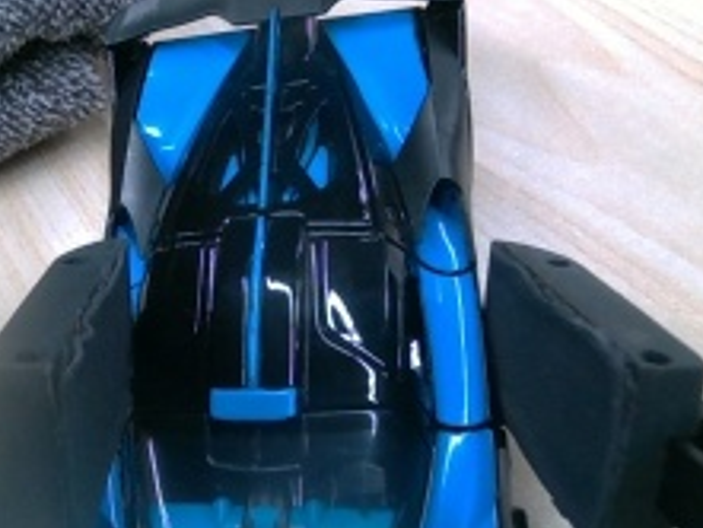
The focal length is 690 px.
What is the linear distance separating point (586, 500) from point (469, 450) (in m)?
0.014

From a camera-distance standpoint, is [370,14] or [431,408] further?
[370,14]

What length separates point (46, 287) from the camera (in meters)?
0.076

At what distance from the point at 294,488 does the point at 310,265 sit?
0.088 ft

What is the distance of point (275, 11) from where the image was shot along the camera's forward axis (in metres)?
0.115

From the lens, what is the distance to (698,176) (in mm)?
140

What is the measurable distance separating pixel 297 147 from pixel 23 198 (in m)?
0.088

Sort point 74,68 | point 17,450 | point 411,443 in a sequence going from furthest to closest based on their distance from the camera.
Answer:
point 74,68 → point 411,443 → point 17,450

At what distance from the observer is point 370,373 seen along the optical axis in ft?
0.276

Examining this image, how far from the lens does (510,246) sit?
0.094 metres

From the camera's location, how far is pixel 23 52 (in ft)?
0.465

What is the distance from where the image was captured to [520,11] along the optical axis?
0.165m

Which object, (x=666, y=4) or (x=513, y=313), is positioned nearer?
(x=513, y=313)

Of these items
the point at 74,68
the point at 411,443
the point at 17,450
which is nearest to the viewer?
the point at 17,450

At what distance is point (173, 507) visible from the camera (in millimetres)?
82

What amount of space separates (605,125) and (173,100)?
0.088 m

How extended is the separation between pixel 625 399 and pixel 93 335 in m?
0.053

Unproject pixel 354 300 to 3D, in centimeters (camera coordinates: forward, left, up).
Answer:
(8.6, 0.0, -0.4)

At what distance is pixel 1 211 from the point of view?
0.151 m

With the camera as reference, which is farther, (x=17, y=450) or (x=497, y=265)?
(x=497, y=265)

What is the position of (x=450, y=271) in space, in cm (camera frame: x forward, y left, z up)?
(9.3, -1.2, -0.1)

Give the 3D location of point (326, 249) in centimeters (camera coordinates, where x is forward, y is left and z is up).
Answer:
(8.8, 0.4, 0.2)

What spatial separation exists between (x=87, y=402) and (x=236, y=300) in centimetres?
2.3
